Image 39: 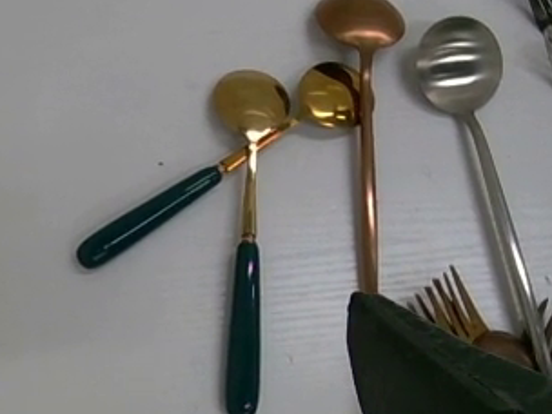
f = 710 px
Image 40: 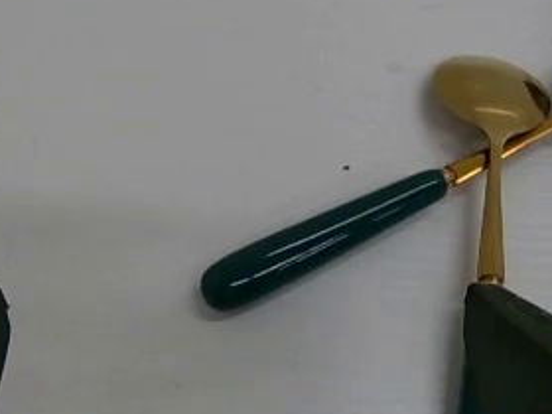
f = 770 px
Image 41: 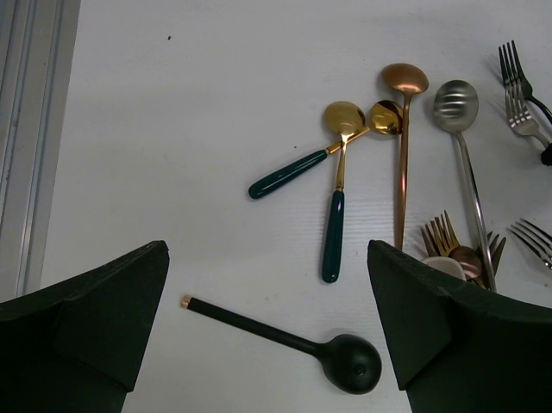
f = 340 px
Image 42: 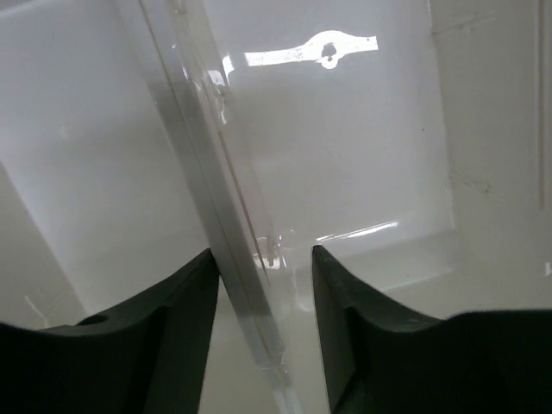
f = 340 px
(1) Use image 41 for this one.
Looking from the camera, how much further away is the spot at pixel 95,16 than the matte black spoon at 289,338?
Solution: 7.1 cm.
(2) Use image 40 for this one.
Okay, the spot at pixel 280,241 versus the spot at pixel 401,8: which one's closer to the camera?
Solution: The spot at pixel 280,241.
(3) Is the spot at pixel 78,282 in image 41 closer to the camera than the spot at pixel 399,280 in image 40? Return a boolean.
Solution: True
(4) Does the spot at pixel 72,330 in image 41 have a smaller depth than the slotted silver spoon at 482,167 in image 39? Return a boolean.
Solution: True
